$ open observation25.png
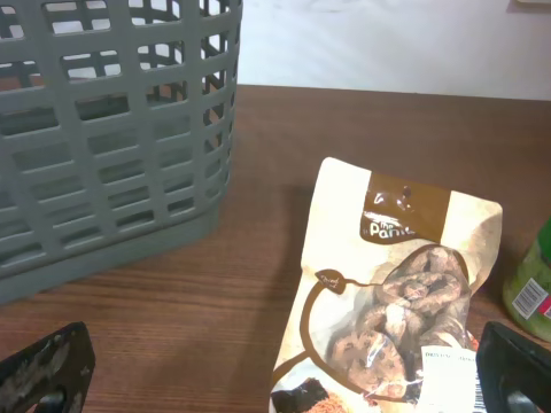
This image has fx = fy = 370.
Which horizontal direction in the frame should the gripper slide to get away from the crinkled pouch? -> left
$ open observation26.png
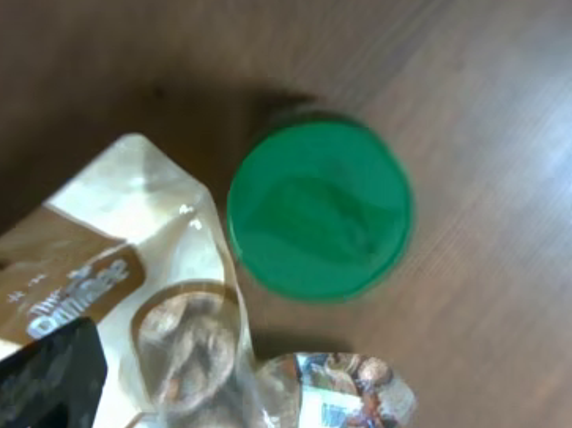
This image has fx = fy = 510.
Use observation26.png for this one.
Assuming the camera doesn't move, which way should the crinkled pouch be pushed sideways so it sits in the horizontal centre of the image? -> right
